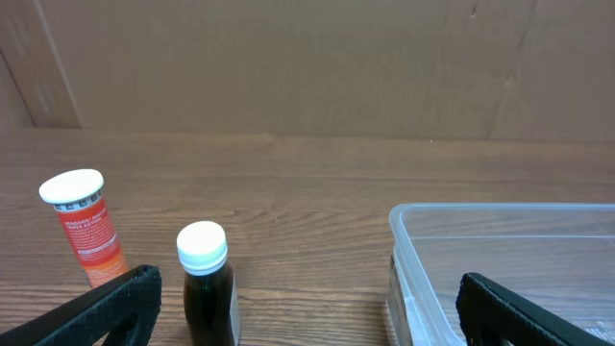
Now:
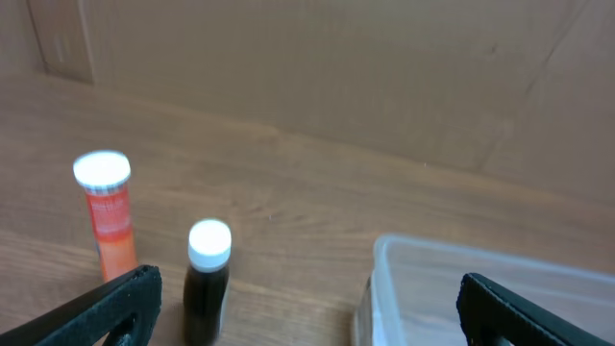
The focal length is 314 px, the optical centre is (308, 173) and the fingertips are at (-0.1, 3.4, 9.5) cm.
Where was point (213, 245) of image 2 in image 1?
[205, 245]
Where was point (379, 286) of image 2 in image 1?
[404, 263]
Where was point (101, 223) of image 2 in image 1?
[80, 244]
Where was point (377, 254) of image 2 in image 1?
[394, 225]
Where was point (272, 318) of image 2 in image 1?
[294, 322]
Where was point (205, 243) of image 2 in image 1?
[195, 244]
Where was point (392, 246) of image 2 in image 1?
[409, 213]
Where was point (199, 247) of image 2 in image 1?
[189, 249]
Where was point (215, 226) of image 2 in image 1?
[206, 225]
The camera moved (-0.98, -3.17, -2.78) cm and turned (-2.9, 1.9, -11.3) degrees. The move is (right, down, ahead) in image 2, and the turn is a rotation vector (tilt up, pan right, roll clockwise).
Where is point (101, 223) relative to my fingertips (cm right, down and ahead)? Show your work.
In image 1: (80, 244)
Lens distortion: small
With the camera's turn undone = (80, 244) rotated by (2.9, -1.9, 11.3) degrees = (57, 181)
Shift in x = 57 - 101 = -44 px
Pixels from centre = 57 - 308 = -251 px
Depth = (focal length * move right - pixels from centre * move ahead) / shift = (314 * (-0.98) - (-251) * (-2.78)) / (-44) = (-307.72 - 697.78) / (-44) = -1005.5 / (-44) = 22.9 cm
Right of the camera ≈ -15.3 cm
Down from the camera ≈ 3.7 cm
From the fingertips = (right, down, depth) - fingertips = (-15.3, 3.7, 22.9) - (-0.1, 3.4, 9.5) = (-15.2, 0.3, 13.4) cm
If I closed now, would that point be between the fingertips? no
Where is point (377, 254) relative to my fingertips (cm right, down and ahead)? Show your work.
In image 1: (394, 225)
Lens distortion: small
With the camera's turn undone = (394, 225) rotated by (2.9, -1.9, 11.3) degrees = (372, 223)
Shift in y = 223 - 254 = -31 px
Pixels from centre = 223 - 173 = 50 px
Depth = (focal length * move down - pixels from centre * move ahead) / shift = (314 * (-3.17) - 50 * (-2.78)) / (-31) = (-995.38 - (-139)) / (-31) = -856.38 / (-31) = 27.6 cm
Right of the camera = (x - centre x) * depth / focal length = (377 - 308) * 27.6 / 314 = 6.1 cm
Down from the camera = (y - centre y) * depth / focal length = (254 - 173) * 27.6 / 314 = 7.1 cm
From the fingertips = (right, down, depth) - fingertips = (6.1, 7.1, 27.6) - (-0.1, 3.4, 9.5) = (6.2, 3.7, 18.1) cm
If I closed now, would that point be between the fingertips? no
